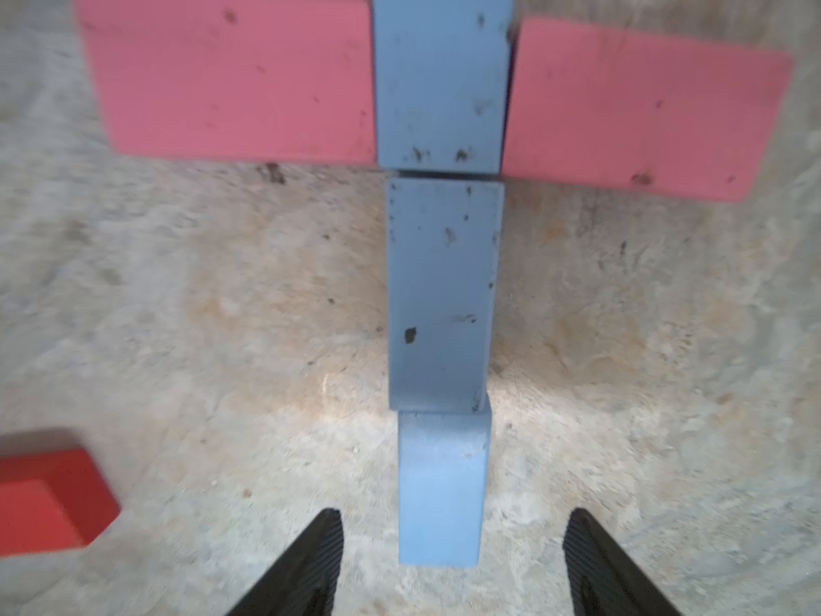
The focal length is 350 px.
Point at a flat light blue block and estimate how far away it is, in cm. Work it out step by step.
Location: (441, 491)
Edge pixels: (398, 482), (486, 482)
Apparent size = 486 - 398 = 88 px
Physical size ≈ 2.8 cm
Distance = focal length × physical size / apparent size = 350 × 2.8 / 88 = 11.1 cm
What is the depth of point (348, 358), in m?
0.113
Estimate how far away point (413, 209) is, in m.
0.084
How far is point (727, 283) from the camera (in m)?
0.107
